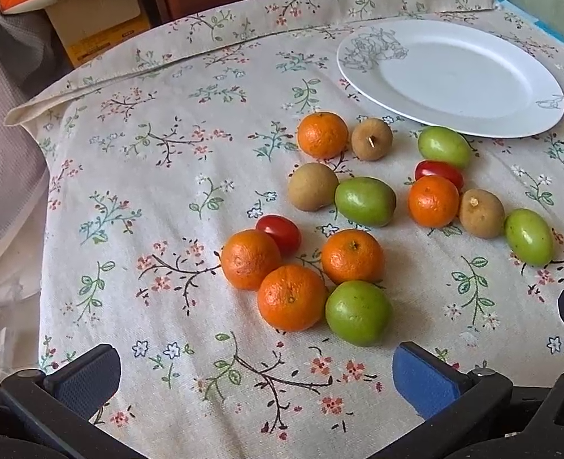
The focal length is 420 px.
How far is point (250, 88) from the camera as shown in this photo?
344mm

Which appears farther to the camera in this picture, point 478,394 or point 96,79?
point 96,79

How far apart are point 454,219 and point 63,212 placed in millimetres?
268

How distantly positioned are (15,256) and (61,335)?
45.7cm

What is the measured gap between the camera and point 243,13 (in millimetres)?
397

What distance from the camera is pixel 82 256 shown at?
0.835 feet

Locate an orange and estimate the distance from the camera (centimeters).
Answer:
(292, 297), 19.2 centimeters

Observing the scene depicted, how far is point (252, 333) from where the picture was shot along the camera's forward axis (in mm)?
209

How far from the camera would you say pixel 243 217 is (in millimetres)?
258

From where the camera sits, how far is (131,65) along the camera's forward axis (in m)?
0.389

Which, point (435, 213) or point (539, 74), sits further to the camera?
point (539, 74)

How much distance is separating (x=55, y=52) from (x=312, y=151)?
1.558ft

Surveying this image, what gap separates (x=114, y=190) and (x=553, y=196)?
307mm

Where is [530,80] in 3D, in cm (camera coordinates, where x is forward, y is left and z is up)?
(31.9, -22.8, 13.6)

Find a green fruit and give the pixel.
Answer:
(358,313)

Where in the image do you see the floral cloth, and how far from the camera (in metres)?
[156, 194], 0.280 metres

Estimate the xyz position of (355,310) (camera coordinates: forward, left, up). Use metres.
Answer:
(0.184, -0.033, -0.036)

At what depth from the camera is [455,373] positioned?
0.104 meters

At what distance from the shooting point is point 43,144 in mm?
415

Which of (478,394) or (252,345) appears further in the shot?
(252,345)
